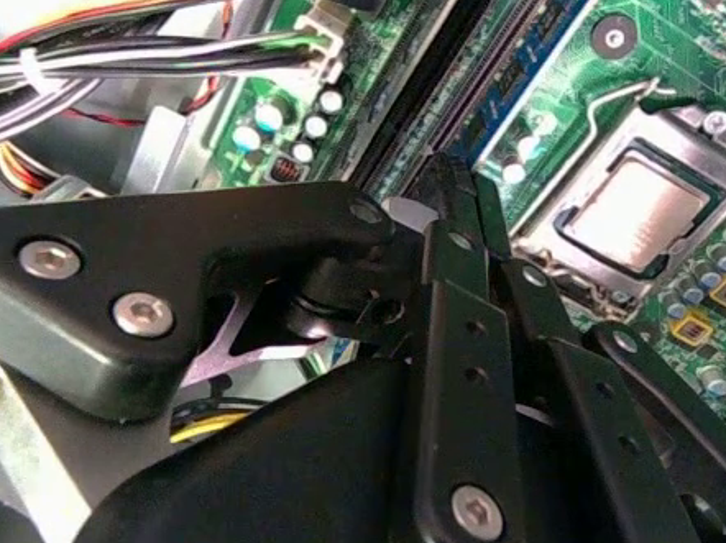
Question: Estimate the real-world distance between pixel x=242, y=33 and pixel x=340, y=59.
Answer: My estimate is 4.1 cm.

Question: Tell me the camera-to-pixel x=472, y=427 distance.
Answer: Roughly 7.7 cm from the viewpoint.

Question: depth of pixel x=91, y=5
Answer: Close to 12.5 cm.

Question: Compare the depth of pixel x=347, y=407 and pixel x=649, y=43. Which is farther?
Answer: Pixel x=649, y=43 is farther.

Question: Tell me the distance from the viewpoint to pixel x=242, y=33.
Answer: It's 18.6 cm away.

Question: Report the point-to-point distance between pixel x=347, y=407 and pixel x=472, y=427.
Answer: roughly 1.6 cm

